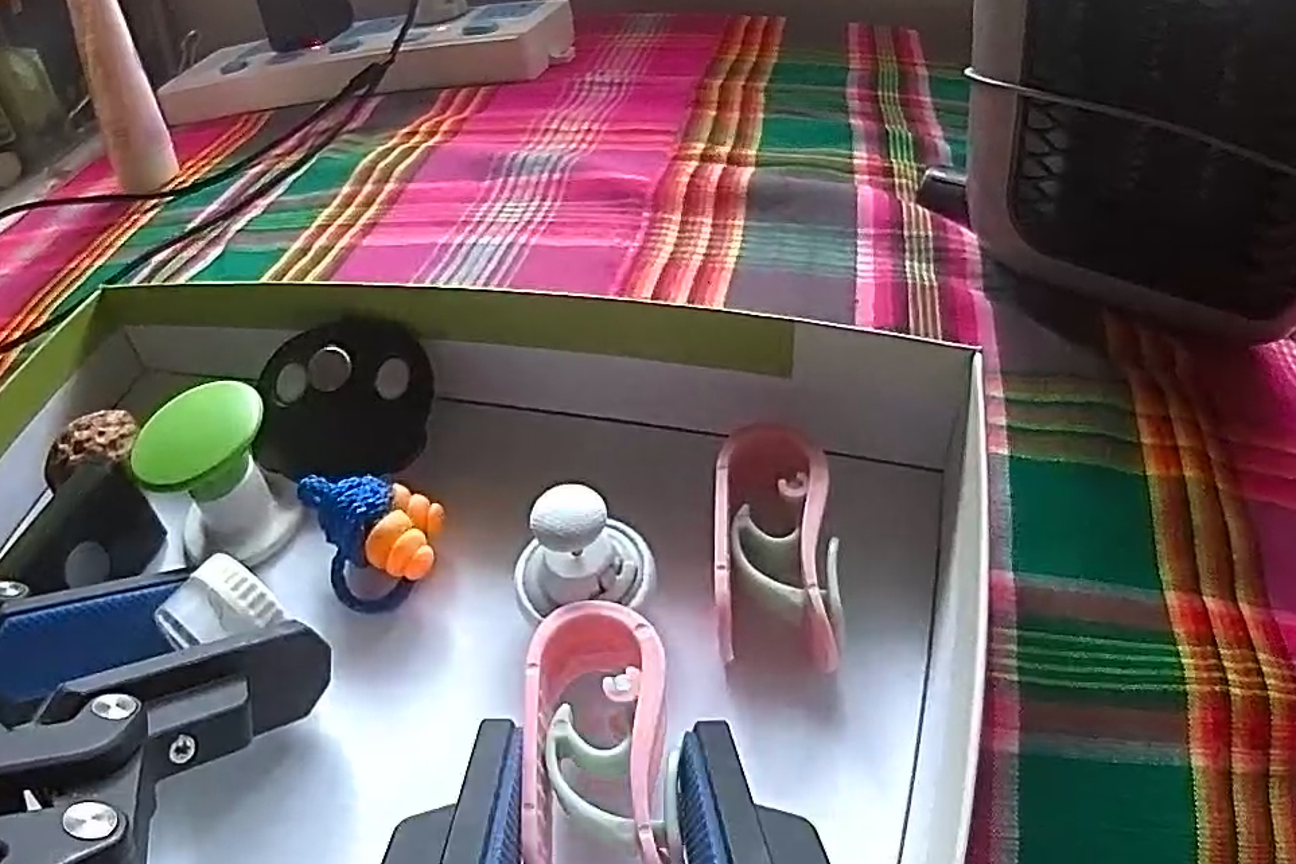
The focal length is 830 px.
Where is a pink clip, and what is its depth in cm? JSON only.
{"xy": [582, 641], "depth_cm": 13.0}
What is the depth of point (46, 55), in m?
0.41
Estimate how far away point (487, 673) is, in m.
0.15
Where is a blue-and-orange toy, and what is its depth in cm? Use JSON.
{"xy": [380, 525], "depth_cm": 15.8}
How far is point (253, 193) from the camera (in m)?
0.31
